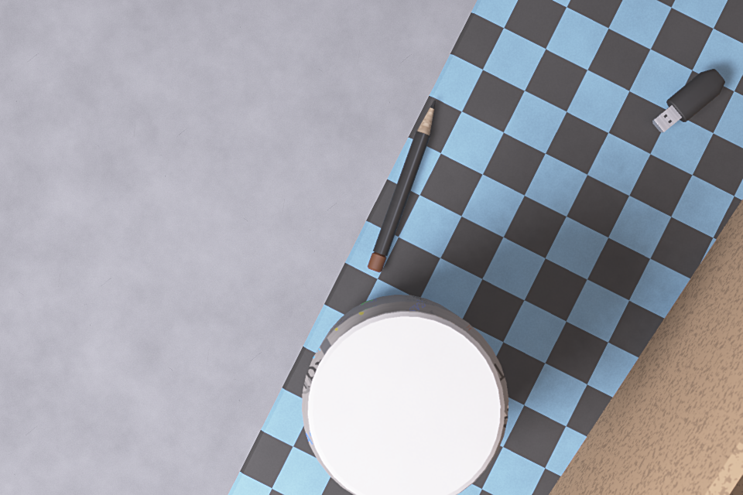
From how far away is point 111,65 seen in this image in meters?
1.410

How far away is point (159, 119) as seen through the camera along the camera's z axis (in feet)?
4.624

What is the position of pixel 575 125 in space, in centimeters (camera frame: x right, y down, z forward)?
(10.5, -6.3, 69.0)

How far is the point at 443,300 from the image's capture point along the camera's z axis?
68.9cm

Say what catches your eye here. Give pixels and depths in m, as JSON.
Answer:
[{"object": "jar", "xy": [404, 400], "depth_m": 0.556}]

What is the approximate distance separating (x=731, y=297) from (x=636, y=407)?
0.241 ft

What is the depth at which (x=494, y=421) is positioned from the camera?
0.556 m

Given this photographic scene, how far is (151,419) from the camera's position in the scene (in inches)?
55.40

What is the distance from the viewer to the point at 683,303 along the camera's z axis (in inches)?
26.43

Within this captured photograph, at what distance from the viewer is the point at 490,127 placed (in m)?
0.690

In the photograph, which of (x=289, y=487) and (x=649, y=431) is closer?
(x=649, y=431)

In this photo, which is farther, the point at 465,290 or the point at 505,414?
the point at 465,290

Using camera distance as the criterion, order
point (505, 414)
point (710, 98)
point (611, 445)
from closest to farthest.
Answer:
1. point (505, 414)
2. point (611, 445)
3. point (710, 98)

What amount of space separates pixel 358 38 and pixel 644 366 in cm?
80.8

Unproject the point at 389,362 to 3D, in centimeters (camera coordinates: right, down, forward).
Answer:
(0.8, 4.8, 55.6)

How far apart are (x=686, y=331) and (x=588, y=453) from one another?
81 millimetres

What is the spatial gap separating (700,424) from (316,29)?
3.128ft

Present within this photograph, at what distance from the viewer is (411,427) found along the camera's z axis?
556 mm
